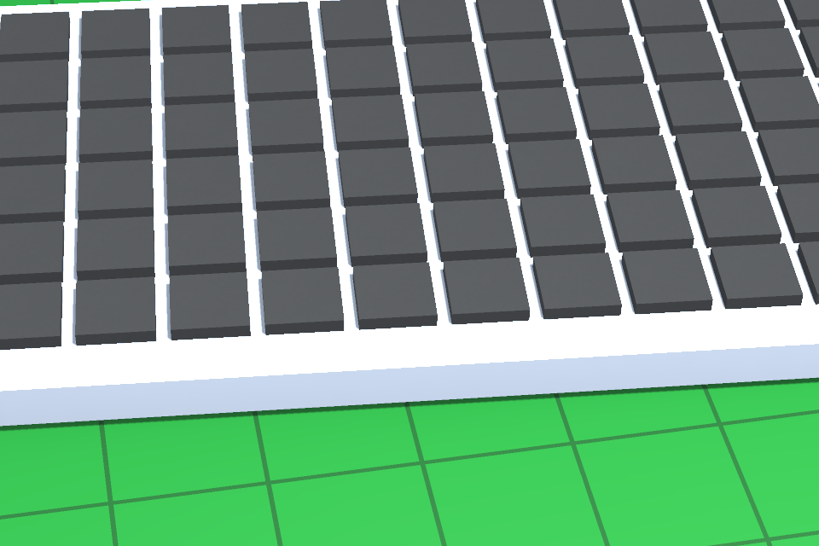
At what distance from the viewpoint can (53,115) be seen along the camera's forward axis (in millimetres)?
468

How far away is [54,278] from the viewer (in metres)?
0.431

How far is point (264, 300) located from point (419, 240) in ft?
0.122

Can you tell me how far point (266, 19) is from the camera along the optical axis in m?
0.497

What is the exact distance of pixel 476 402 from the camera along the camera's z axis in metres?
0.429

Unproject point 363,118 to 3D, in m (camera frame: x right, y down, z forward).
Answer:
(-0.010, -0.035, 0.470)

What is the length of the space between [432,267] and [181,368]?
5.9 cm

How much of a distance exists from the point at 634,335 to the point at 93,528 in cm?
11.5

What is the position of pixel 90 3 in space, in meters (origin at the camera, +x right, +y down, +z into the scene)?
(-0.077, -0.065, 0.505)

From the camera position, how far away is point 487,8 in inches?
19.77

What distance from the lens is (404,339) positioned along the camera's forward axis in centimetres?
42.2

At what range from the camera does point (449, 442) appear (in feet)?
1.380

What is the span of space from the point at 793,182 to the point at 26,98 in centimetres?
17.3

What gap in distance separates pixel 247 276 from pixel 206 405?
0.030m

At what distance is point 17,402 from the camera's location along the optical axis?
414 mm

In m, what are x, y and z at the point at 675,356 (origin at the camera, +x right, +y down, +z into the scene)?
(0.054, 0.017, 0.425)

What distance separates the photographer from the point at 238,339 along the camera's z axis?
0.421m

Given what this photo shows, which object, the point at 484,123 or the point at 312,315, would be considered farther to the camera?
the point at 484,123

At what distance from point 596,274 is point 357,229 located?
52mm

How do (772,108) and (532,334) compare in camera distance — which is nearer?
(532,334)
